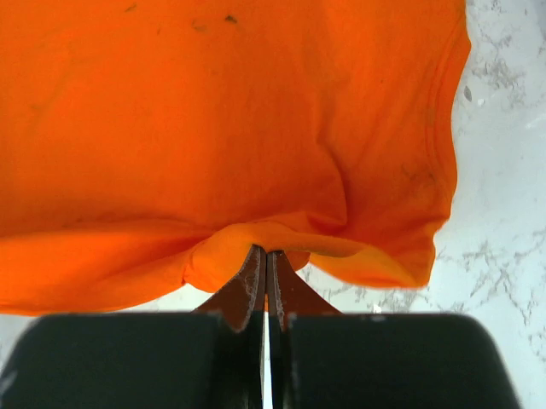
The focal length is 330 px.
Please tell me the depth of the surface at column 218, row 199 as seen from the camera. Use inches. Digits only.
13.2

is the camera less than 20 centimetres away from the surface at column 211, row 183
No.

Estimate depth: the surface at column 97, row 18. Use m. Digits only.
0.342

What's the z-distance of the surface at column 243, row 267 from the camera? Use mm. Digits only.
112

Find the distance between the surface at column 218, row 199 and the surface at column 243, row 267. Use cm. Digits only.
22.9

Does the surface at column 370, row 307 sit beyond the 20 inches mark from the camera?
No.

